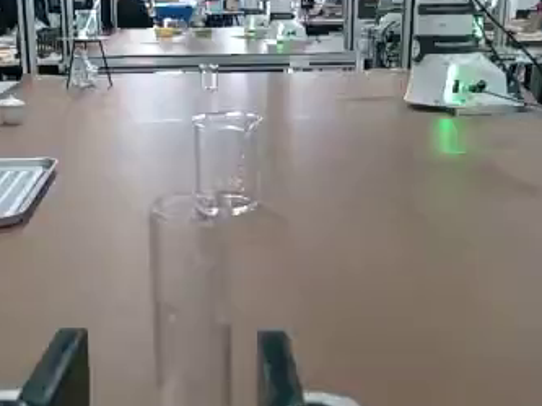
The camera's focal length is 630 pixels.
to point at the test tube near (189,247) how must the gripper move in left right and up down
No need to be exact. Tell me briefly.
I'd say 5 mm right and 34 mm up.
